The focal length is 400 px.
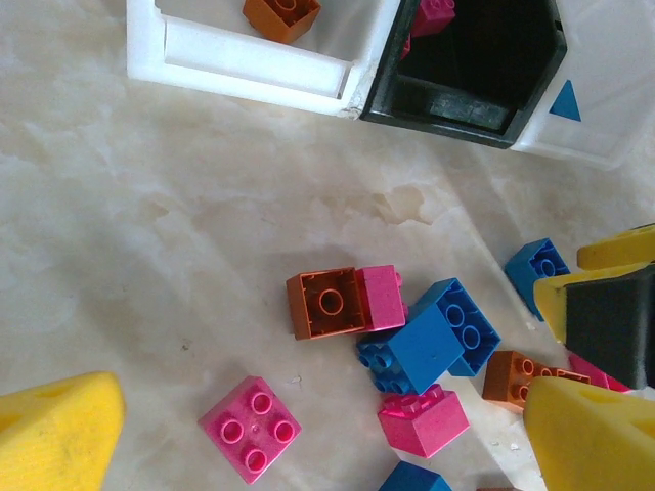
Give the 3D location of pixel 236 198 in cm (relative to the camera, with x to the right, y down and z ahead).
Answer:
(-4.5, -2.7, 21.6)

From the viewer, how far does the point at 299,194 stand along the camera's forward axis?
232 millimetres

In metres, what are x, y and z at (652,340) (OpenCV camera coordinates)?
(0.153, 0.042, 0.184)

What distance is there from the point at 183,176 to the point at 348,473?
0.174 metres

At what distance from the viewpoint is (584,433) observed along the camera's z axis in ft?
0.244

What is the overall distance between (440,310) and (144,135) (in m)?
0.185

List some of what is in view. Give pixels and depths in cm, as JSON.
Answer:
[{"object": "legos", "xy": [425, 348], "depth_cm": 20.4}, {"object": "containers", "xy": [256, 72], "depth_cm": 20.1}]

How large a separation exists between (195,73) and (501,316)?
23.9cm

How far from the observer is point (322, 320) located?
0.203 meters

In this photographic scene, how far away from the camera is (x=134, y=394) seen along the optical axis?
17.4cm

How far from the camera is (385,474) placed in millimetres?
212

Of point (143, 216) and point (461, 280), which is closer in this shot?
point (143, 216)

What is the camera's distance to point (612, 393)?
0.081 metres

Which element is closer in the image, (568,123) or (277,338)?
(277,338)

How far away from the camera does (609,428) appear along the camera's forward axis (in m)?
0.068

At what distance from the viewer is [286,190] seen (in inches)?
9.03

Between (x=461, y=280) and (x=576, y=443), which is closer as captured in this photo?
(x=576, y=443)

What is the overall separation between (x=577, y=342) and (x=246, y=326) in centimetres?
17.1
